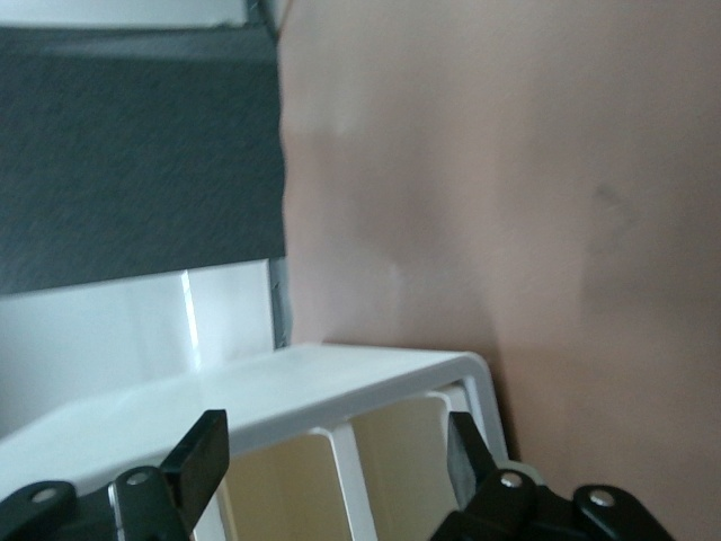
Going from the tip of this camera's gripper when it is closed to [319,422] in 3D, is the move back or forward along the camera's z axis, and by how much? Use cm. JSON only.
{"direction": "forward", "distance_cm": 3.5}

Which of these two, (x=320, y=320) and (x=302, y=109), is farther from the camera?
(x=320, y=320)

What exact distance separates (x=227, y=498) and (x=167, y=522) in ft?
0.623

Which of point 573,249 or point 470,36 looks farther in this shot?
point 470,36

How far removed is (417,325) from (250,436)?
164 millimetres

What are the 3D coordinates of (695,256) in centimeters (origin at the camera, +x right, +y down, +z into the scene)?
(10.9, -0.6, 14.2)

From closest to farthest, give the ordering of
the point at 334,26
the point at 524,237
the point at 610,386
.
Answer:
the point at 610,386 → the point at 524,237 → the point at 334,26

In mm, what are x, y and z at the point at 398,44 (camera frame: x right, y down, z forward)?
(23, -154, 290)

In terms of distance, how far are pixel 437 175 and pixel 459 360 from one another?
113 millimetres

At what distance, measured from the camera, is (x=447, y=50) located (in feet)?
0.799

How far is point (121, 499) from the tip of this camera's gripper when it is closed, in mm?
80

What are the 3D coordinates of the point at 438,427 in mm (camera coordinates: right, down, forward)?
(43, 87, 250)

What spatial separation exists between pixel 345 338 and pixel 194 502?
351 millimetres

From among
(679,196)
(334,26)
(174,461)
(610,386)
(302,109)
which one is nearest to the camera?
(174,461)

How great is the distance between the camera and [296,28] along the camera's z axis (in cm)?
47.2

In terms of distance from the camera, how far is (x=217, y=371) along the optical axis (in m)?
0.460

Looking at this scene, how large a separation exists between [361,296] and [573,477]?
24.6 centimetres

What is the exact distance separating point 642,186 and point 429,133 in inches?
5.61

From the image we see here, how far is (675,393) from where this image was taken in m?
0.155

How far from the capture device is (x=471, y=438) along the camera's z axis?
0.132m

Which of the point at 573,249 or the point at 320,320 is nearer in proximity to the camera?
the point at 573,249

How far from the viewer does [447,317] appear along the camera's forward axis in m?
0.284

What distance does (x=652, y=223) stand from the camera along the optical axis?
0.153m

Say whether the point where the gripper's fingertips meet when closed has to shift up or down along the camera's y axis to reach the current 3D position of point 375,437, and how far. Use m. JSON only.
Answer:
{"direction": "down", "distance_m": 0.022}

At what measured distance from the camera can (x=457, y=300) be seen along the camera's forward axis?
270 mm

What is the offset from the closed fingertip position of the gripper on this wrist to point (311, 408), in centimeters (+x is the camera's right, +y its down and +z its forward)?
(-1.4, -0.2, 3.5)

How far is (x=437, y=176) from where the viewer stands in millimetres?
271
